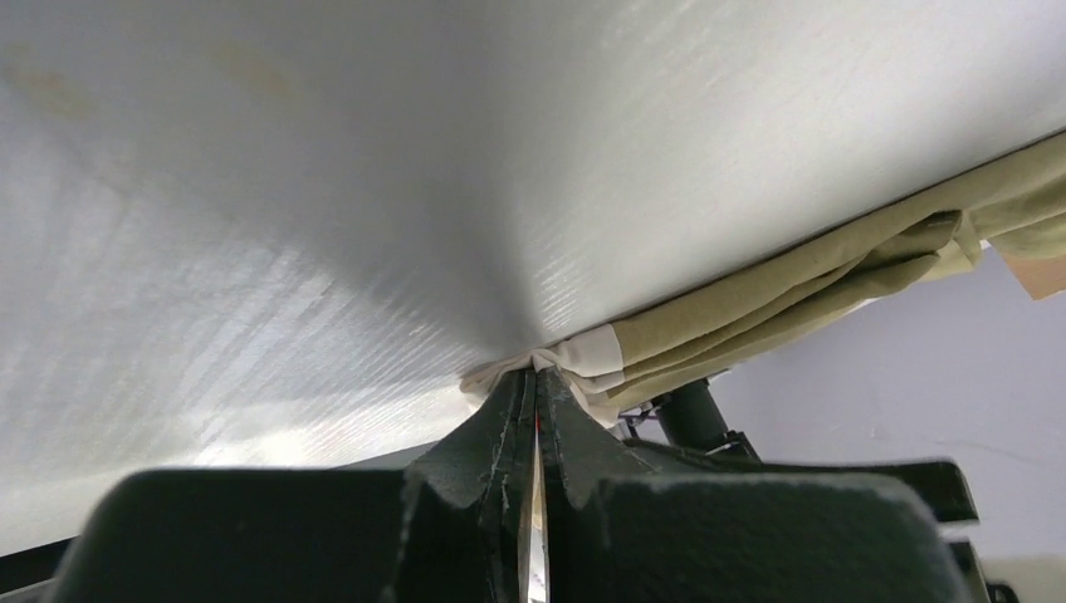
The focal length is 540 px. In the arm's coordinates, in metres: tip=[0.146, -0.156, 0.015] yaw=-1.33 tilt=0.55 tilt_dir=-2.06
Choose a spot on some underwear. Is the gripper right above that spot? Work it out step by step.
Underwear: pixel (805, 279)
Where the gripper would land: (526, 340)
Error right in the picture ≈ 0.085 m
Error up in the picture ≈ -0.005 m (as if seen from straight overhead; perspective puts the point's pixel above the landing spot)
Picture right, in the arm's axes = (cos(yaw), sin(yaw)) = (cos(-1.33), sin(-1.33)) = (0.238, -0.971)
Picture up, in the arm's axes = (-sin(yaw), cos(yaw)) = (0.971, 0.238)
Move = error right × picture right + error up × picture up = 0.085 × (0.238, -0.971) + (-0.005) × (0.971, 0.238) = (0.015, -0.084) m
New position = tip + move = (0.146, -0.156) + (0.015, -0.084) = (0.161, -0.240) m
Length of the move = √(0.015² + (-0.084)²) = 0.085 m
Lined up (within 0.02 m)? 0.085 ≥ 0.02, so no
